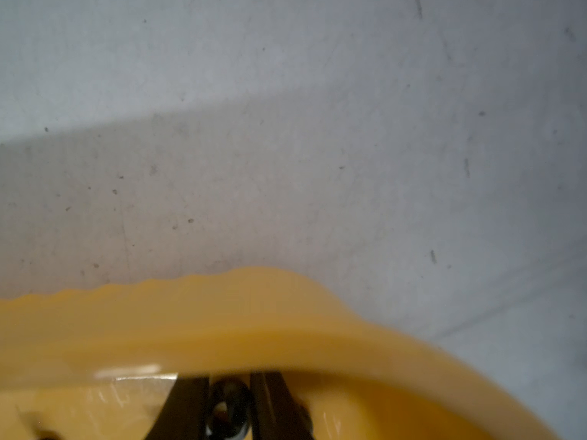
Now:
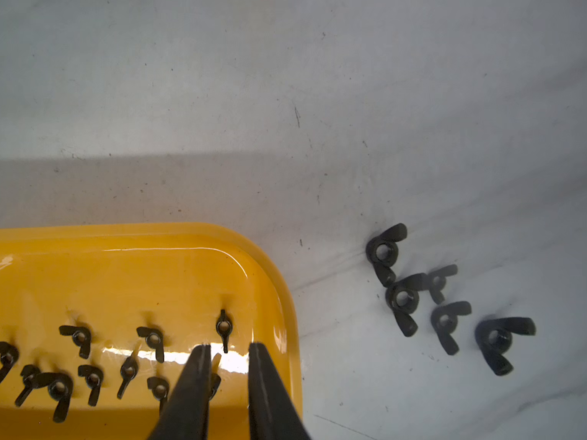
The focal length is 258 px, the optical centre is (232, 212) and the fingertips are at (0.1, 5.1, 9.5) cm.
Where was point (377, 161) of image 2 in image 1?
out of view
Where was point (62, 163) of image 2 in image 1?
out of view
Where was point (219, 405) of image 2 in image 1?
out of view
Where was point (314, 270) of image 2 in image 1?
[461, 306]
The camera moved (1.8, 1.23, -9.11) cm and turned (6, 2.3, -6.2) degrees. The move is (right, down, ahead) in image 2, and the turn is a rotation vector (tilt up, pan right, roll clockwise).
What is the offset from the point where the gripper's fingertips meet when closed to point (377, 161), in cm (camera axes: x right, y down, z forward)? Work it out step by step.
Same point in image 1: out of view, so can't triangulate
Estimated depth: about 18.5 cm
Right of the camera: about 10.4 cm
Down from the camera: about -3.4 cm
Offset = (right, down, depth) - fingertips = (10.4, -3.4, 18.5) - (0.1, 5.1, 9.5) = (10.3, -8.5, 9.0) cm
Between the fingers? no
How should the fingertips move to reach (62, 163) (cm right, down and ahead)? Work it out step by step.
Same point in image 1: out of view, so can't triangulate
Estimated depth: about 19.1 cm
Right of the camera: about -12.6 cm
Down from the camera: about -3.4 cm
Offset = (right, down, depth) - fingertips = (-12.6, -3.4, 19.1) - (0.1, 5.1, 9.5) = (-12.7, -8.5, 9.6) cm
Between the fingers? no
